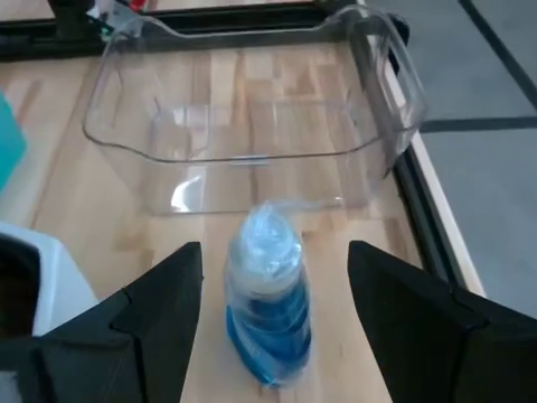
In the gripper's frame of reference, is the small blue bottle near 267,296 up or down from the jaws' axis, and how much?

down: 35 mm

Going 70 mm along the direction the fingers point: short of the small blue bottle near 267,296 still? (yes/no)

no

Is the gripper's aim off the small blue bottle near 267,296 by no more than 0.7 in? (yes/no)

no

